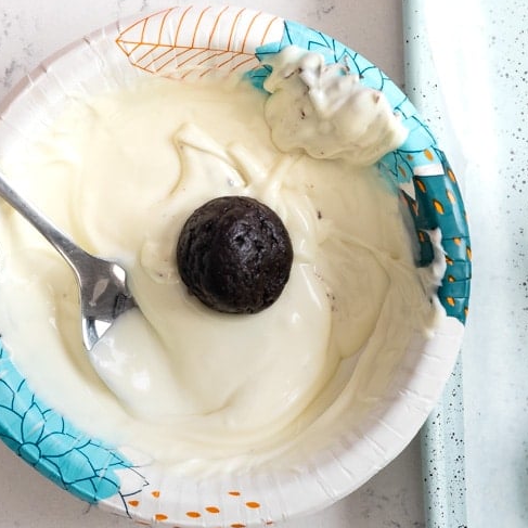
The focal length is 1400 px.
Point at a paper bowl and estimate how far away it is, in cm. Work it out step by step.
Position in the image: (62, 424)
Opposite edges: (179, 525), (215, 7)
Size in pixels = √((215 − 179)² + (525 − 7)²) = 519 px
Physical size ≈ 15.5 cm
Depth = focal length × physical size ÷ size in pixels = 1400 × 15.5 ÷ 519 = 41.8 cm
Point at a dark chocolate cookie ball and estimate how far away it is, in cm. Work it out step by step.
Position in the image: (234, 255)
Opposite edges: (203, 204), (267, 307)
Size in pixels = √((267 − 203)² + (307 − 204)²) = 121 px
Physical size ≈ 3.6 cm
Depth = focal length × physical size ÷ size in pixels = 1400 × 3.6 ÷ 121 = 41.7 cm
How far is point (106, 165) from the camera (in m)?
0.438
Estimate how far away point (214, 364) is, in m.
0.436
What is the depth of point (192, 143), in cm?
43.7
